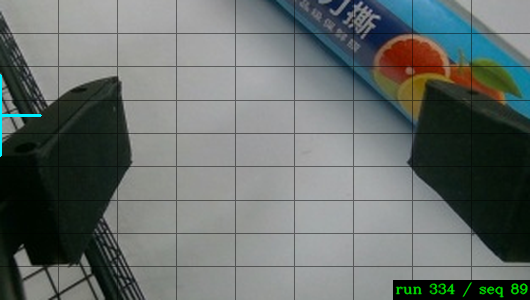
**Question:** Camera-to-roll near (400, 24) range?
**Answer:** 18.2 centimeters

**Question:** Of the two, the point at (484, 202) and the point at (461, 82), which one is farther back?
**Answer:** The point at (461, 82)

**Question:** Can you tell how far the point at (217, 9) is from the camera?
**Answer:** 22.3 centimeters

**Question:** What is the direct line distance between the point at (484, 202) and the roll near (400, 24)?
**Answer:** 12.7 centimeters

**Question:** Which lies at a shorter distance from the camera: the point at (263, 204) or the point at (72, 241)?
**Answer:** The point at (72, 241)

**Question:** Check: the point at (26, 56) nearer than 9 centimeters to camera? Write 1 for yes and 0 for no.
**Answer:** 0

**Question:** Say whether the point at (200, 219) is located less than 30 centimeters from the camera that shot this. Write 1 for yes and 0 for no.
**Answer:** 1

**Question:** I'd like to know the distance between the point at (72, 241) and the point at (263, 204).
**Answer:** 11.5 centimeters

